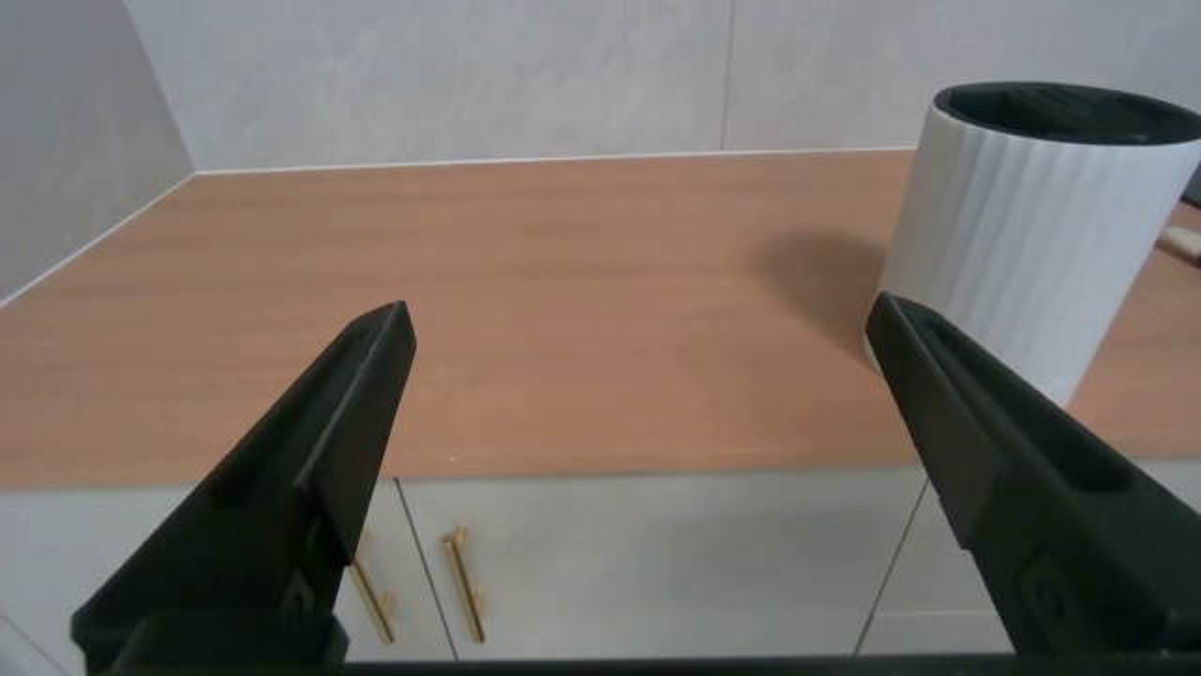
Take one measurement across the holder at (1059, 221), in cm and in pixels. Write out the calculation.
Real span ~ 15.2 cm
Endpoints: (919, 145), (1139, 265)
Span in pixels = sqrt((1139 - 919)**2 + (265 - 145)**2) = 251 px
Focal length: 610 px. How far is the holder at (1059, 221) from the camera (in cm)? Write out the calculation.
Distance from the camera = focal length * real span / span in pixels = 610 * 15.2 / 251 = 36.9 cm
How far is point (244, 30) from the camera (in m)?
0.794
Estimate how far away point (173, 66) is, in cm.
81.7
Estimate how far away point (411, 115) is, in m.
0.869
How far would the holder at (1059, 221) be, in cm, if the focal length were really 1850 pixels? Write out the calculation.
Distance from the camera = focal length * real span / span in pixels = 1850 * 15.2 / 251 = 112.0 cm
